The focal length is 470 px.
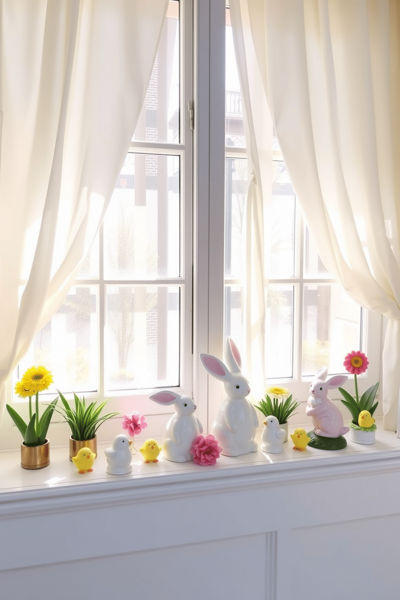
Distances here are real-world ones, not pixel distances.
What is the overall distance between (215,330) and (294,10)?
1.04 meters

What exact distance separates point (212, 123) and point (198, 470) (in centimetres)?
106

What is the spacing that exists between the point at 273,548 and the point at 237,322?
71cm

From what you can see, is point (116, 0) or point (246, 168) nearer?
point (116, 0)

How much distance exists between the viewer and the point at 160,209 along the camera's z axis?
61.0 inches

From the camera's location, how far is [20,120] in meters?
1.28

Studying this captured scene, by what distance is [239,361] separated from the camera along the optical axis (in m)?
1.47

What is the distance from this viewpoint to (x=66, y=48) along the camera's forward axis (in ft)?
4.25

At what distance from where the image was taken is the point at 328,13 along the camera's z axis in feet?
4.88

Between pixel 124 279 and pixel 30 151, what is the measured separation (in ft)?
1.53

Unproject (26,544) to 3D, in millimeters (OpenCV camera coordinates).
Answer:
(-439, 619, 1190)

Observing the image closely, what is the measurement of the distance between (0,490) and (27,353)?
1.25ft

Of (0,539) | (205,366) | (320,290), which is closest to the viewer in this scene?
(0,539)

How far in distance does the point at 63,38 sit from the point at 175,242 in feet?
2.18

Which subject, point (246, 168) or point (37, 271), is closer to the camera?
point (37, 271)

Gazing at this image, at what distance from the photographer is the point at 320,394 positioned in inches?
58.0

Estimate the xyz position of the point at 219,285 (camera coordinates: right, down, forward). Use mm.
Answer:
(66, -49, 1555)

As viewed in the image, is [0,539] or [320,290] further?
[320,290]

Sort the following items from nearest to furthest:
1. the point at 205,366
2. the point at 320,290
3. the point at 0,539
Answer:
1. the point at 0,539
2. the point at 205,366
3. the point at 320,290

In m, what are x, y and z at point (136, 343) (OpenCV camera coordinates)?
(-0.21, 0.14, 1.55)

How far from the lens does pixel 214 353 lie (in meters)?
1.55

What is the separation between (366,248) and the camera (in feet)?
5.47

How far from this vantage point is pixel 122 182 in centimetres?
151
